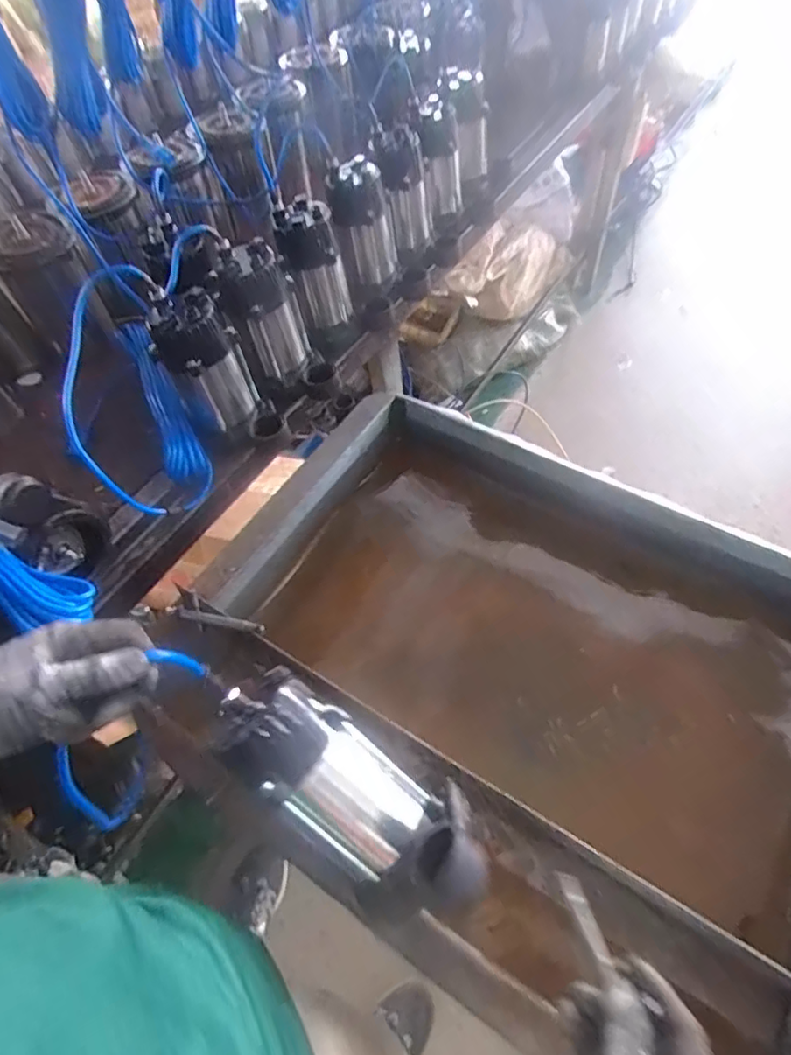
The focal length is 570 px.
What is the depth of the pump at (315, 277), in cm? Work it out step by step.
Endpoints: (295, 198), (335, 356)
Actual size ≈ 25.8 cm
Size in pixels = √((335 - 295)² + (356 - 198)²) = 163 px
Distance from the camera = focal length · actual size / size in pixels = 570 · 25.8 / 163 = 90.2 cm
